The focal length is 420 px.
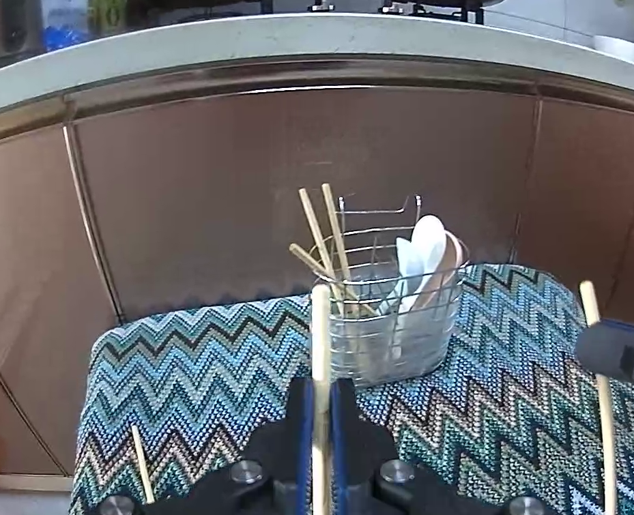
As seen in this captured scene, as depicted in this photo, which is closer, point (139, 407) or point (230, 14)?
point (139, 407)

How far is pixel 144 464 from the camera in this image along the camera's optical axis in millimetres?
313

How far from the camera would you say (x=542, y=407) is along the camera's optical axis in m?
0.354

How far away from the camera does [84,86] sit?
1.204ft

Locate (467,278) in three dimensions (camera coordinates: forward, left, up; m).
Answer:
(0.540, -0.202, -0.027)

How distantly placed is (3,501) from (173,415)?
784mm

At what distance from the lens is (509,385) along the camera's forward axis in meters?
0.385

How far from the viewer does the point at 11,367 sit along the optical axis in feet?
1.680

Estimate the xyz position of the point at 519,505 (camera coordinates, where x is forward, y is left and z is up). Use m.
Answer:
(0.062, -0.038, -0.046)

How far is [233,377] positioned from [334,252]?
16.7cm

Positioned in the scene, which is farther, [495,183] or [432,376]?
[495,183]

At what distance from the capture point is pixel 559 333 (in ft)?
1.414

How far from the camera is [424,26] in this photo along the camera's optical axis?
398mm

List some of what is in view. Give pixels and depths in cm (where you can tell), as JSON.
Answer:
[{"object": "zigzag-cloth table", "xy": [206, 366], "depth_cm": 42.7}, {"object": "wooden chopstick", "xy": [322, 339], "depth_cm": 12.3}, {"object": "clear utensil holder", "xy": [387, 325]}]

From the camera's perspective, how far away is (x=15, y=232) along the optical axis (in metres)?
0.422

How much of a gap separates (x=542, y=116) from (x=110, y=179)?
1.796ft

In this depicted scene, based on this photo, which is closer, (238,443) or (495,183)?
(238,443)

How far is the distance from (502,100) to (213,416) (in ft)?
1.612
